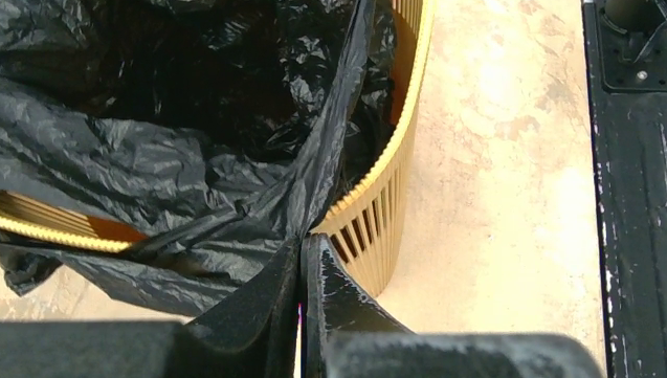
Question: distance camera pixel [581, 95]
Answer: 19.2 inches

Question: Which has the larger depth value, pixel [341, 272] or pixel [605, 25]?
Answer: pixel [605, 25]

Question: Distance from pixel [532, 143] to pixel [605, 25]?
Answer: 6.8 inches

Question: Quick one: depth of pixel [324, 257]?
Answer: 5.0 inches

